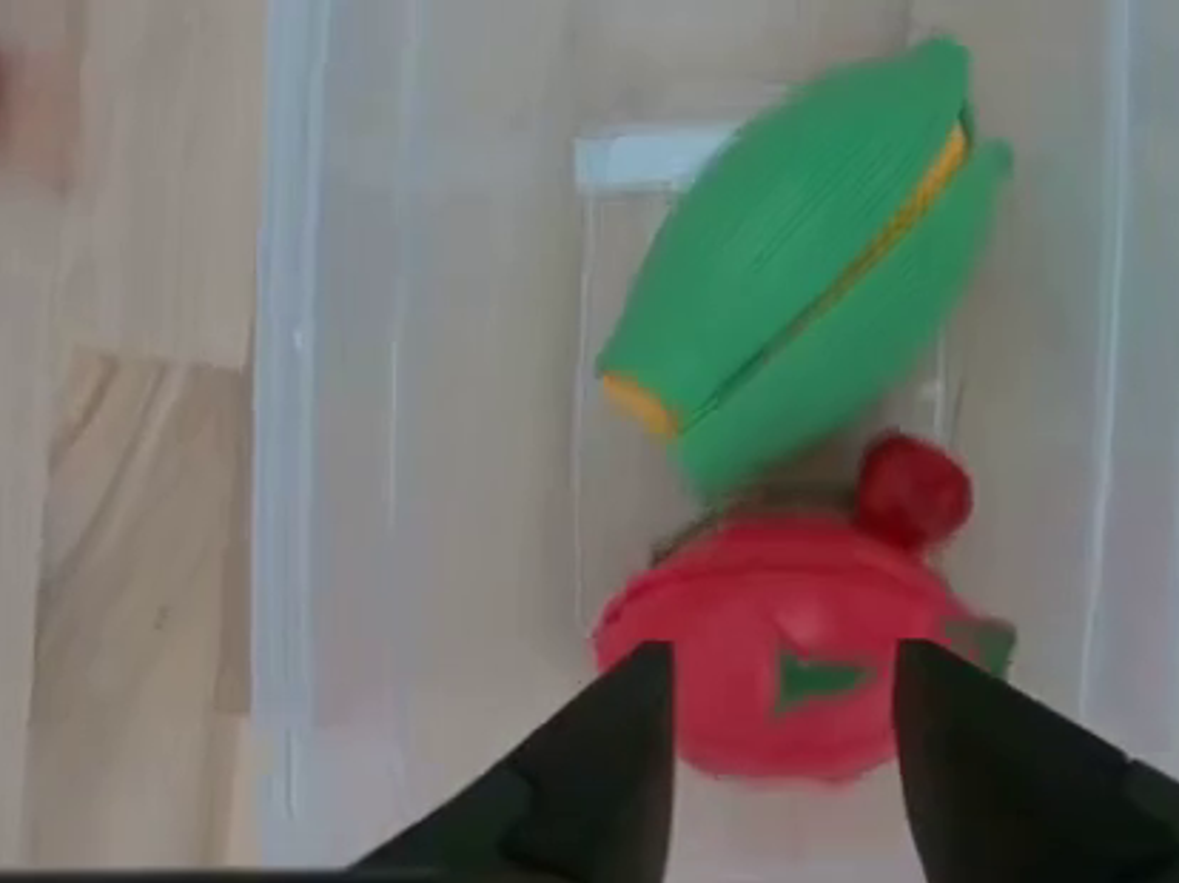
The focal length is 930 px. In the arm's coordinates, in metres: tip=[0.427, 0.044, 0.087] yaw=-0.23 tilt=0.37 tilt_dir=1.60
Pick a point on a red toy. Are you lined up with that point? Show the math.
Red toy: at (784, 599)
Spot straight below the gripper: (806, 633)
Offset right in the image ≈ -0.004 m
Offset up in the image ≈ 0.005 m
Image right, in the arm's axes = (cos(yaw), sin(yaw)) = (cos(-0.23), sin(-0.23)) = (0.974, -0.228)
Image up, in the arm's axes = (-sin(yaw), cos(yaw)) = (0.228, 0.974)
Move = offset right × image right + offset up × image up = -0.004 × (0.974, -0.228) + 0.005 × (0.228, 0.974) = (-0.003, 0.006) m
Target = tip + move = (0.427, 0.044) + (-0.003, 0.006) = (0.424, 0.050) m
Length of the move = √((-0.003)² + 0.006²) = 0.007 m
Lined up (within 0.02 m)? 0.007 < 0.02, so yes
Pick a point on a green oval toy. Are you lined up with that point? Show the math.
Green oval toy: at (804, 274)
Spot straight below the gripper: (806, 633)
Offset right in the image ≈ 0.000 m
Offset up in the image ≈ 0.057 m
Image right, in the arm's axes = (cos(yaw), sin(yaw)) = (cos(-0.23), sin(-0.23)) = (0.974, -0.228)
Image up, in the arm's axes = (-sin(yaw), cos(yaw)) = (0.228, 0.974)
Move = offset right × image right + offset up × image up = 0.000 × (0.974, -0.228) + 0.057 × (0.228, 0.974) = (0.013, 0.056) m
Target = tip + move = (0.427, 0.044) + (0.013, 0.056) = (0.440, 0.100) m
Length of the move = √(0.013² + 0.056²) = 0.057 m
Lined up (within 0.02 m)? 0.057 ≥ 0.02, so no
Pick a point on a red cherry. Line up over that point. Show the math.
Red cherry: at (909, 474)
Spot straight below the gripper: (806, 633)
Offset right in the image ≈ 0.018 m
Offset up in the image ≈ 0.027 m
Image right, in the arm's axes = (cos(yaw), sin(yaw)) = (cos(-0.23), sin(-0.23)) = (0.974, -0.228)
Image up, in the arm's axes = (-sin(yaw), cos(yaw)) = (0.228, 0.974)
Move = offset right × image right + offset up × image up = 0.018 × (0.974, -0.228) + 0.027 × (0.228, 0.974) = (0.024, 0.022) m
Target = tip + move = (0.427, 0.044) + (0.024, 0.022) = (0.451, 0.066) m
Length of the move = √(0.024² + 0.022²) = 0.033 m
Lined up before the move (within 0.02 m)? 0.033 ≥ 0.02, so no
